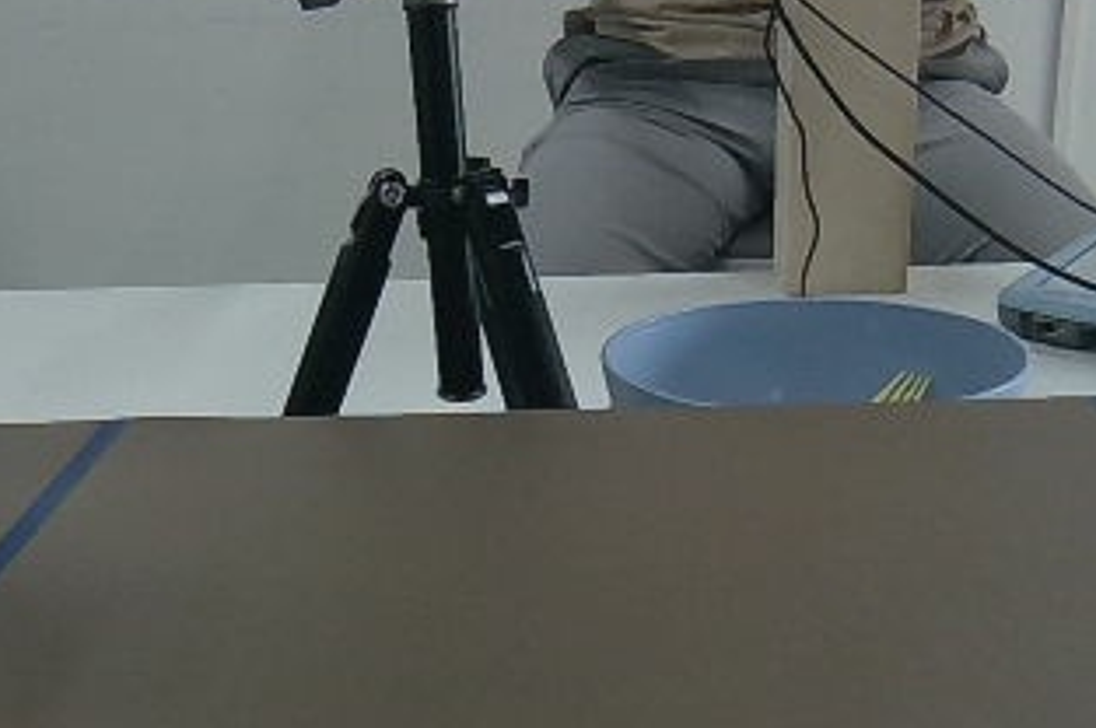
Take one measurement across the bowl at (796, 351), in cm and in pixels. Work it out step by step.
Actual span ≈ 19.7 cm
Opposite edges: (604, 351), (1027, 351)
Apparent span = 1027 − 604 = 423 px
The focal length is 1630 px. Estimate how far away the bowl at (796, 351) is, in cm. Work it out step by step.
Depth = focal length × actual span ÷ apparent span = 1630 × 19.7 ÷ 423 = 75.9 cm
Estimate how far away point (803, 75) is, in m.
1.175
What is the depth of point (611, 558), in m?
0.519
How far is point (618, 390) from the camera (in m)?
0.722
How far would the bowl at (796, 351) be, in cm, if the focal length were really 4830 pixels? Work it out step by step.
Depth = focal length × actual span ÷ apparent span = 4830 × 19.7 ÷ 423 = 224.9 cm
